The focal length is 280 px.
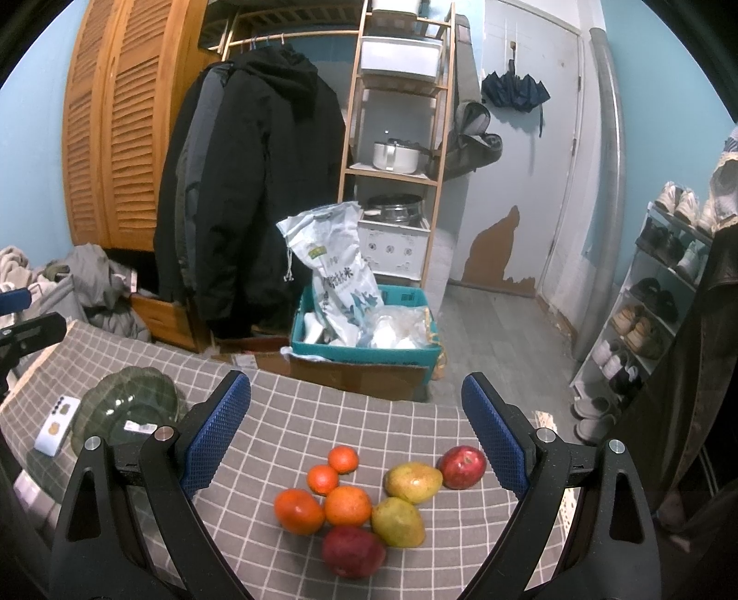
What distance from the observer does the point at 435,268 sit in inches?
48.01

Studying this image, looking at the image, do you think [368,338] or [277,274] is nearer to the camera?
[368,338]

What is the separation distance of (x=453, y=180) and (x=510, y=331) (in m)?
0.853

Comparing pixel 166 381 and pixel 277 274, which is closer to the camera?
pixel 166 381

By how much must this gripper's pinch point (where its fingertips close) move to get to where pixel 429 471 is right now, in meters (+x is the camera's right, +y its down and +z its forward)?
(0.095, 0.192, 0.189)

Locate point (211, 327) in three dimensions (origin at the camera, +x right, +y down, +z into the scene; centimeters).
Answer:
(-54.5, 10.5, 97.0)

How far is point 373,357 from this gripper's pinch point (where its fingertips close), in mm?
516

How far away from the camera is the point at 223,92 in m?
0.546

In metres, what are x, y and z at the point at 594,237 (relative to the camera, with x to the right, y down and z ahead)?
(1.373, -0.354, 1.188)

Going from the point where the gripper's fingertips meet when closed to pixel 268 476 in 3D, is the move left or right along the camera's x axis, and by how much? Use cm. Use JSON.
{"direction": "left", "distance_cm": 12.8}

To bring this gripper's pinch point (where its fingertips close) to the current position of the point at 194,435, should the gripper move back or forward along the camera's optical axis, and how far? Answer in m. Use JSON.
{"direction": "back", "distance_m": 0.060}

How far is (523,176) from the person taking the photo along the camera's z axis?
135.5cm

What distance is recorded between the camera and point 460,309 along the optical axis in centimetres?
151.0

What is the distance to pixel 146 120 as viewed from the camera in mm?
555

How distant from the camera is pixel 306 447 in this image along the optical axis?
1.289ft

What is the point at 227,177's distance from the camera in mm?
580

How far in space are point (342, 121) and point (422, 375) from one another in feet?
2.899

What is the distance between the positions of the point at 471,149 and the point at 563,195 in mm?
1154

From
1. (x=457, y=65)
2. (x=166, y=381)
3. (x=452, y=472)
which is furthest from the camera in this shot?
(x=457, y=65)

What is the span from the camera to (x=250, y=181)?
0.606m

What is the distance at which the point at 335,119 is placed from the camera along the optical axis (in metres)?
0.847

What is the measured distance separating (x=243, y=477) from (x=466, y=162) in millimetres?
964

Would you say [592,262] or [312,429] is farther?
[592,262]

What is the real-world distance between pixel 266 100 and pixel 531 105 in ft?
4.379

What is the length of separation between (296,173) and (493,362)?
107.8 centimetres

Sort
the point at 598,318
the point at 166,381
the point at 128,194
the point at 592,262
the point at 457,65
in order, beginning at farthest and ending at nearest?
the point at 592,262, the point at 598,318, the point at 128,194, the point at 457,65, the point at 166,381

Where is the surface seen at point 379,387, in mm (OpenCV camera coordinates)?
(57, 221, 692)
